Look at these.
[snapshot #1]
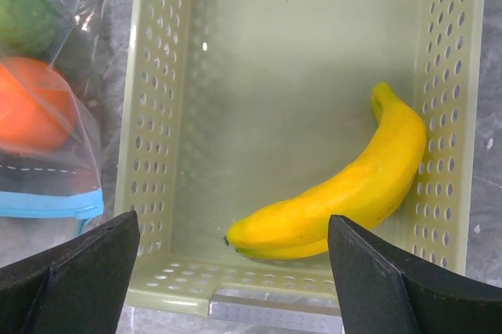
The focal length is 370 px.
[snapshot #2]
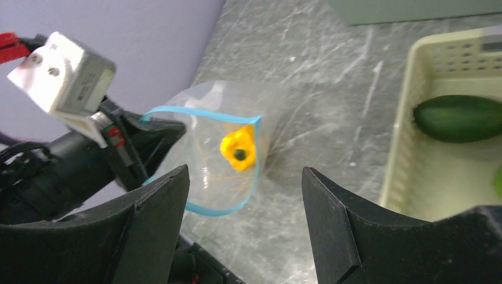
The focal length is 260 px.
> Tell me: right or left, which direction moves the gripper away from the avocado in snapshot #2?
Left.
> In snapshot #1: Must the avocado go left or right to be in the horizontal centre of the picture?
Right.
